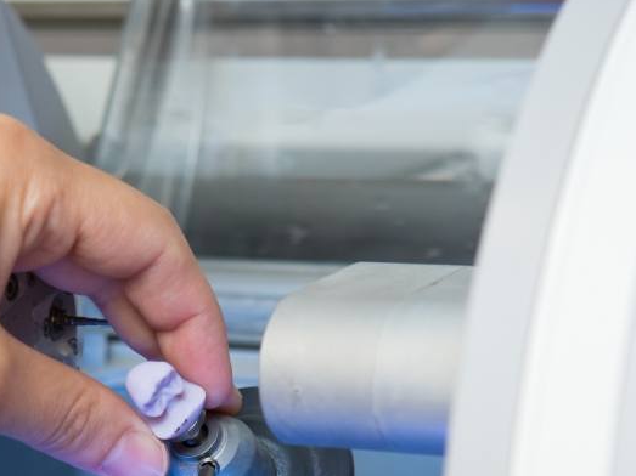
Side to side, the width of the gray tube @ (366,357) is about 53 mm.
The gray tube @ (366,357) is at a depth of 473 mm.
